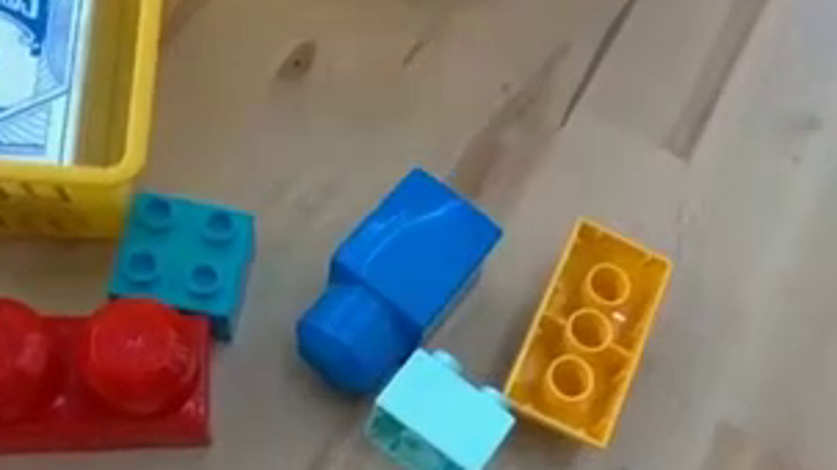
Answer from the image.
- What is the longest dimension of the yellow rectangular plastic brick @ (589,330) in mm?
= 61
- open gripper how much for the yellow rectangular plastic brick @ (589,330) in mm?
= 32
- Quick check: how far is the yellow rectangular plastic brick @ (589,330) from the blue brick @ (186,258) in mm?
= 113
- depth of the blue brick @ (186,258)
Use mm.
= 237
